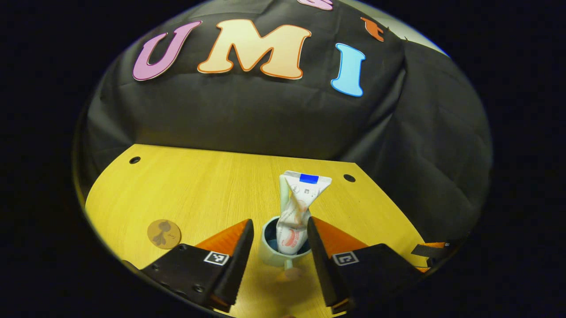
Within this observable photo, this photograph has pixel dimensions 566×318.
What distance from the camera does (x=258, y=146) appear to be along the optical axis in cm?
51.8

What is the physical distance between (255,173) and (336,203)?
0.244m

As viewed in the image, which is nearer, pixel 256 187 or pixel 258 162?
pixel 256 187

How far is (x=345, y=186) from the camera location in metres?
0.425

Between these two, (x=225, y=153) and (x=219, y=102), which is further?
(x=225, y=153)

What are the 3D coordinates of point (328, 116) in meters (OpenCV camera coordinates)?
(0.171, -0.191, 0.492)

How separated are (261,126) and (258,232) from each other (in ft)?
1.243

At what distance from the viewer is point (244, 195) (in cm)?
31.4

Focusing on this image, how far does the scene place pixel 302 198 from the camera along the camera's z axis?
13.8cm

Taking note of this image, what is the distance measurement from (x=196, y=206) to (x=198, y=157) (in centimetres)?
22.7

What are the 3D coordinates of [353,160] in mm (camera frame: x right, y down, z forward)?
(335, -4, 615)

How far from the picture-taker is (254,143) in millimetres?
506

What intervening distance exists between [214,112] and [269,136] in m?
0.217

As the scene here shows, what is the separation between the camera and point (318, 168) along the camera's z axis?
19.73 inches

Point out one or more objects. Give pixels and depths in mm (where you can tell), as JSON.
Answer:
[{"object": "crinkled toothpaste tube", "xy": [297, 211], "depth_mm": 139}, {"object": "smooth cup", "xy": [269, 254]}]

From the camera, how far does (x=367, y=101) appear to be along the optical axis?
483 millimetres

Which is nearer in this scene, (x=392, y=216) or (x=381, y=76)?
(x=392, y=216)

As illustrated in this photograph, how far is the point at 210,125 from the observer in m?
0.430
